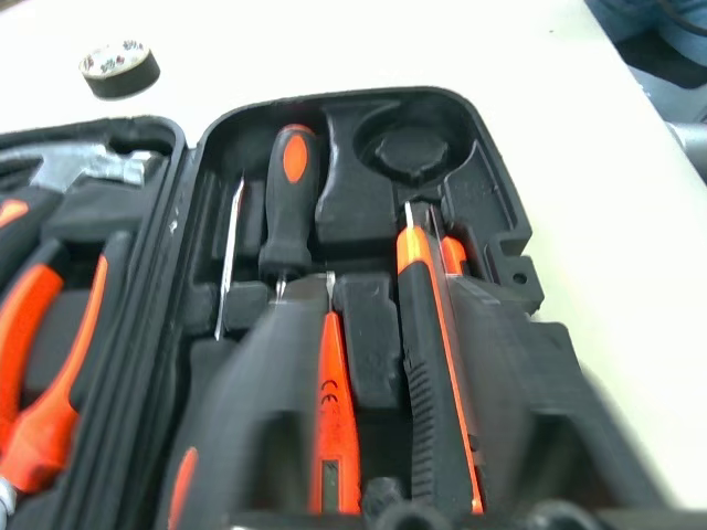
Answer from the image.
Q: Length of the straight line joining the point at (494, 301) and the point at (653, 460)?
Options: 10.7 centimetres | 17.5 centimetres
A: 10.7 centimetres
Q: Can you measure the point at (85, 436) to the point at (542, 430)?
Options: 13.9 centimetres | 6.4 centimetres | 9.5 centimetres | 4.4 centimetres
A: 13.9 centimetres
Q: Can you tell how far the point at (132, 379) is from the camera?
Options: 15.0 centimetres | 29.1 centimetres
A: 15.0 centimetres
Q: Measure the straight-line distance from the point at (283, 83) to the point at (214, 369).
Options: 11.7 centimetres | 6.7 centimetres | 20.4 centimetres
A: 20.4 centimetres
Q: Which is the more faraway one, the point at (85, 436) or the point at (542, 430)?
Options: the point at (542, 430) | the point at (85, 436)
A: the point at (85, 436)
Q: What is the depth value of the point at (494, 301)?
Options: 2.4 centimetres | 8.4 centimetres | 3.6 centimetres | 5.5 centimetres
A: 8.4 centimetres
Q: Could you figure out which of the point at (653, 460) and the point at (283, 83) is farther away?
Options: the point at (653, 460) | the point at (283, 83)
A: the point at (283, 83)
